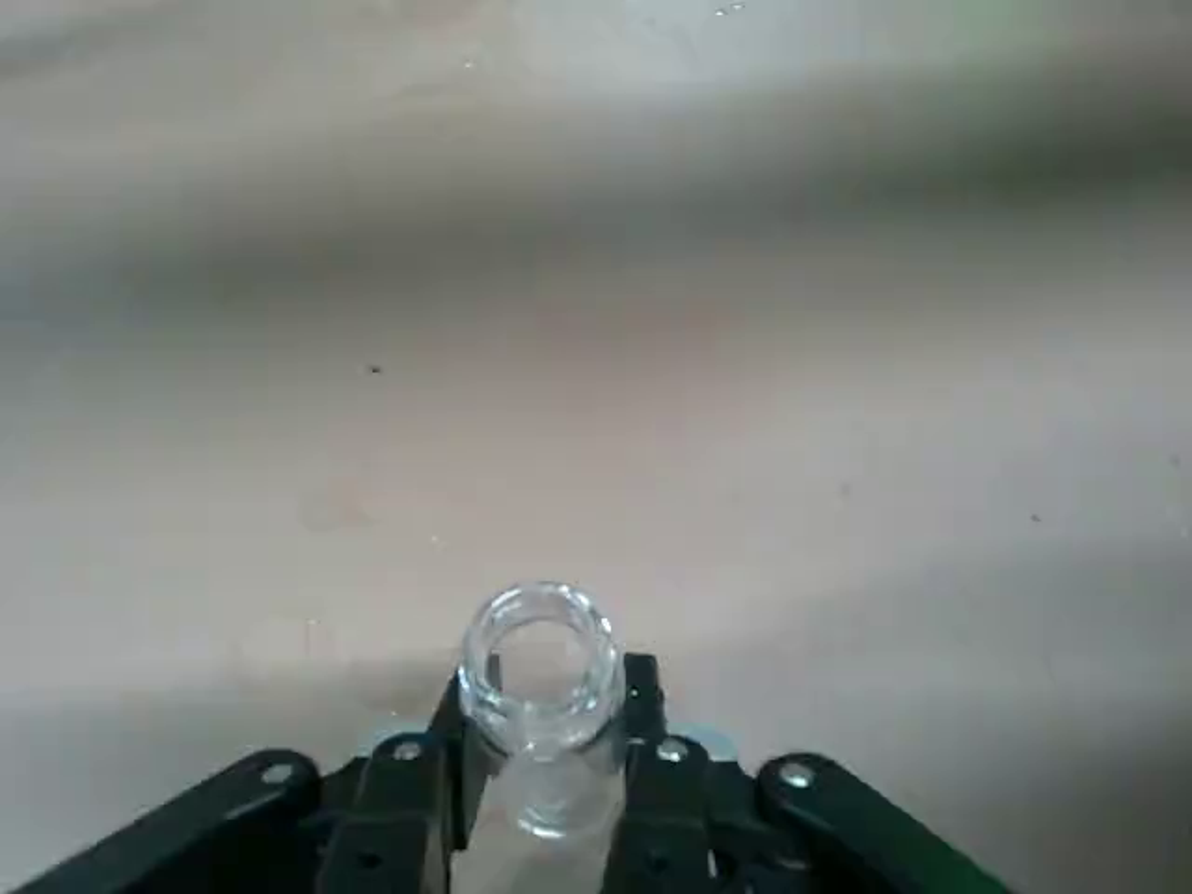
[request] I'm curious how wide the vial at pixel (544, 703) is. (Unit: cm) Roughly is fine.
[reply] Somewhere near 3 centimeters.
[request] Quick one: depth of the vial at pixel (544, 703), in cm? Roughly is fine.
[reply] 11 centimeters, roughly.
